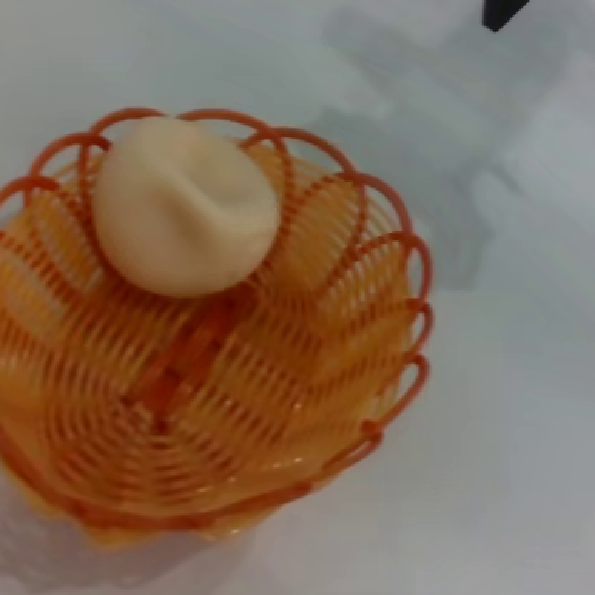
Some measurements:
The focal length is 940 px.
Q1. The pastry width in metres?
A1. 0.058 m.

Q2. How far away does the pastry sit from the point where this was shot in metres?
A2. 0.278 m.

